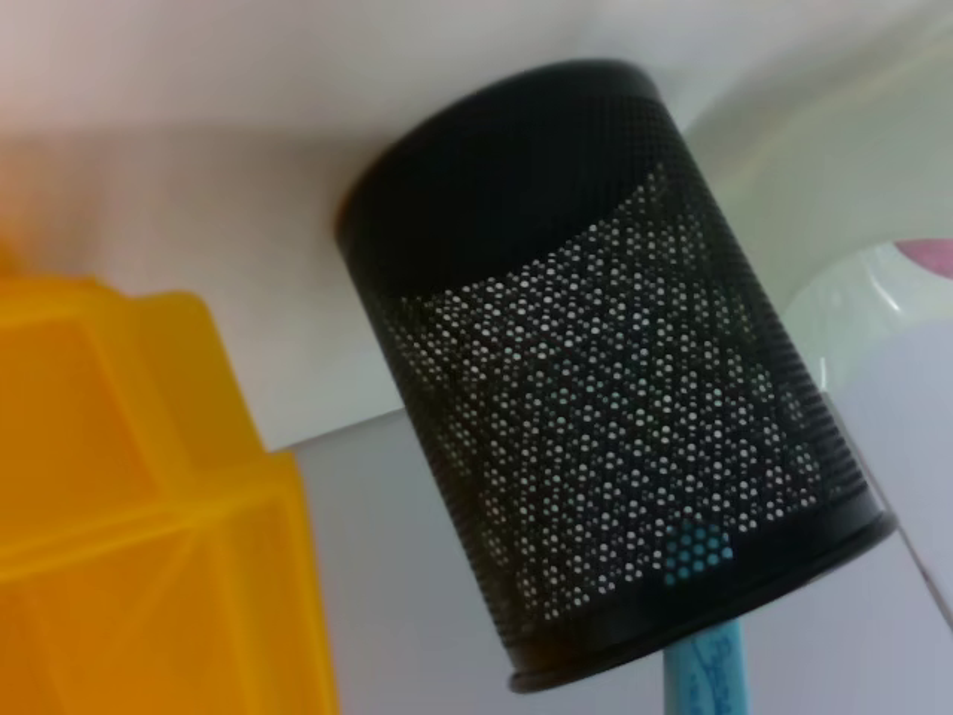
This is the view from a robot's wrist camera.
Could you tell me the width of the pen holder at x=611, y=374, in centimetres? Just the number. 7.4
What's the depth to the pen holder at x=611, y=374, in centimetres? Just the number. 15.9
